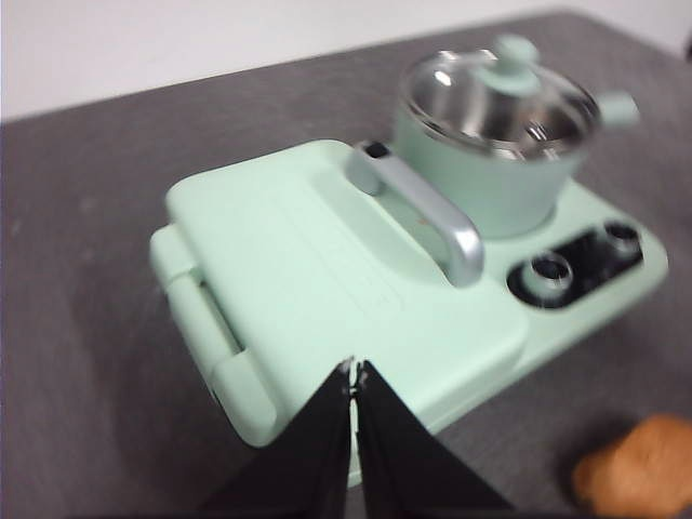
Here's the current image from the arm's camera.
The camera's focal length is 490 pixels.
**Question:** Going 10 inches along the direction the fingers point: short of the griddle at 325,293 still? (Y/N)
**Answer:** N

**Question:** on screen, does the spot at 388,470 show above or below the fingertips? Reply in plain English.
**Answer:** The spot at 388,470 appears below the fingertips in the photo.

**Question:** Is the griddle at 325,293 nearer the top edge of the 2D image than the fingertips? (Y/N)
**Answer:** Y.

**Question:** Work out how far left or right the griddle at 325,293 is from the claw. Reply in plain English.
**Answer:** The arm's lateral step to align the jaws with the griddle at 325,293 is 0.8 inches to the left.

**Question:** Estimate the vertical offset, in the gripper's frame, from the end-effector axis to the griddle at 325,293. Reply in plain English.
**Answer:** In the gripper's own frame, the vertical correction needed to align with the griddle at 325,293 is 2.5 inches down.

